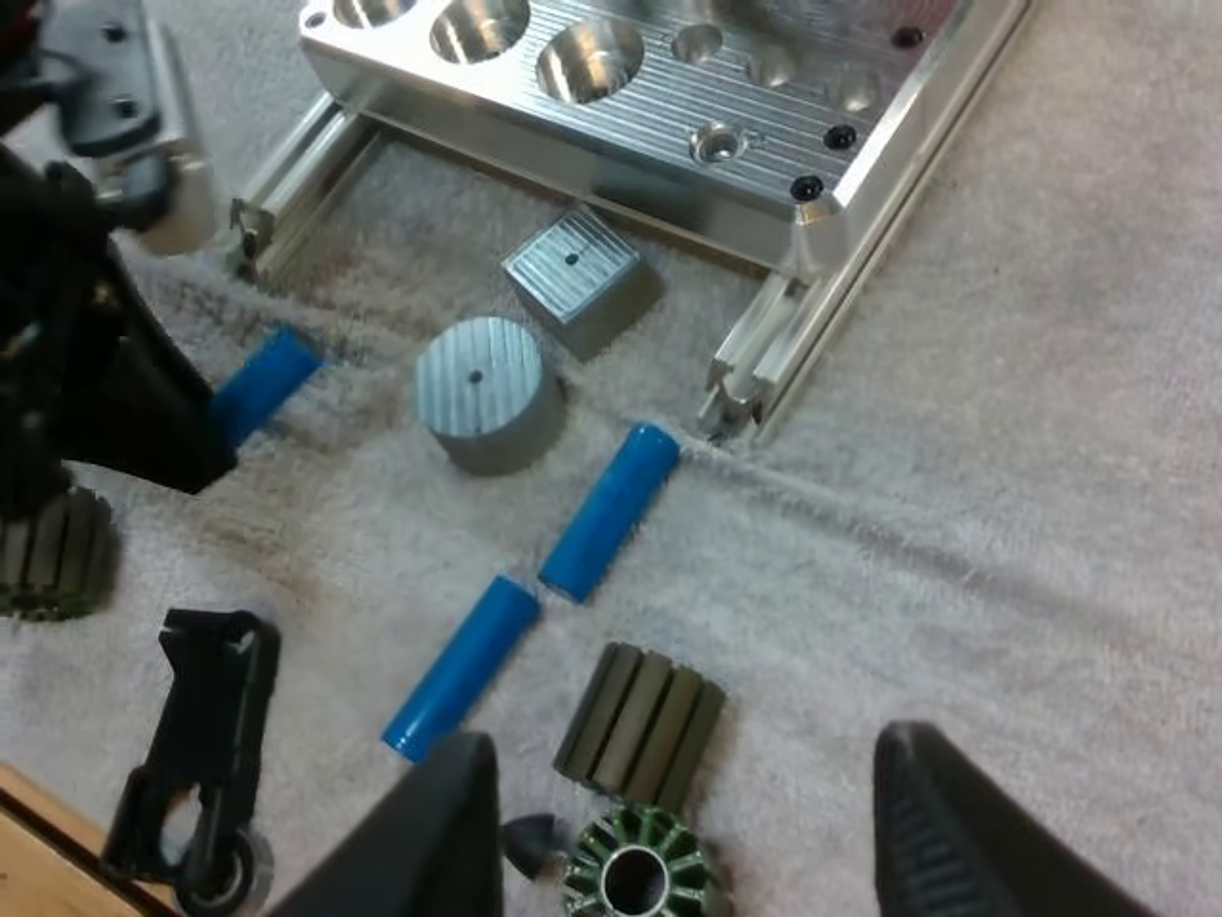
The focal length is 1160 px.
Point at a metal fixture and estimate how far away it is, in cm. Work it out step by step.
Location: (638, 864)
Endpoints: (569, 861), (711, 861)
Span in pixels = 711 - 569 = 142 px
Physical span ≈ 3.8 cm
Depth = focal length * physical span / span in pixels = 1160 * 3.8 / 142 = 31.0 cm
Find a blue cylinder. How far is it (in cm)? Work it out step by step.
Location: (447, 692)
Endpoints: (403, 753), (522, 589)
Span in pixels = sqrt((522 - 403)^2 + (753 - 589)^2) = 203 px
Physical span ≈ 6.3 cm
Depth = focal length * physical span / span in pixels = 1160 * 6.3 / 203 = 36.0 cm
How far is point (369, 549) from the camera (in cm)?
41.9
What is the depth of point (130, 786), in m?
0.377
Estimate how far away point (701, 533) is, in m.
0.392
